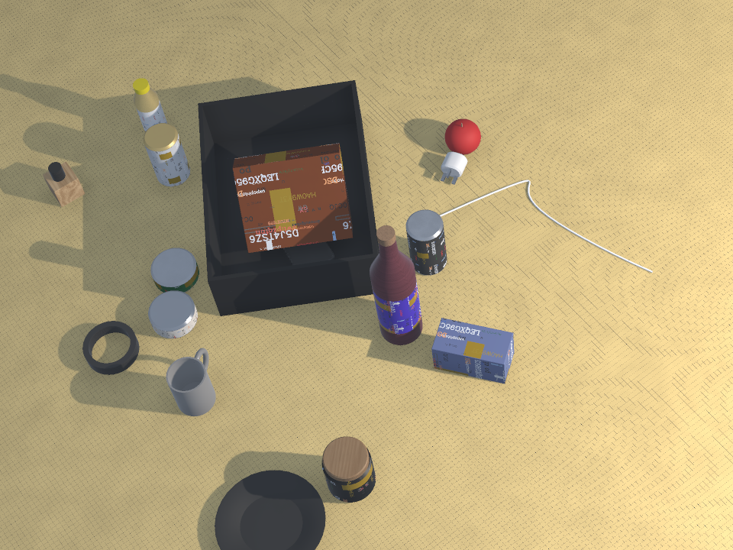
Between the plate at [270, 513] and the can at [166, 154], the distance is 0.72 meters.
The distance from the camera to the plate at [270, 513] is 2.48 meters.
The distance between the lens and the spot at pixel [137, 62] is 3.04 meters.
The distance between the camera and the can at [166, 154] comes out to 2.78 meters.
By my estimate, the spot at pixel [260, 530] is 2.47 meters from the camera.
